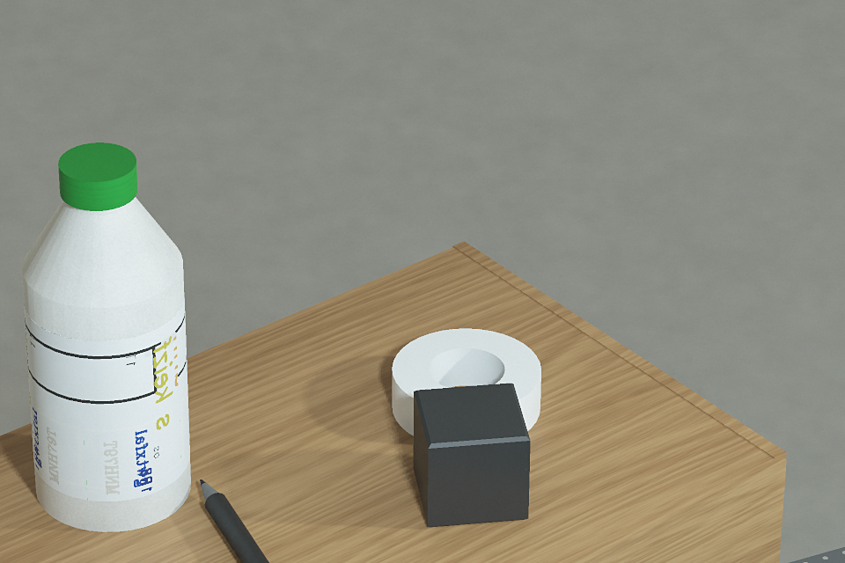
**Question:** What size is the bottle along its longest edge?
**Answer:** 0.16m

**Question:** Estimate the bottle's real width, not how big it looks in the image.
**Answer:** 0.06m

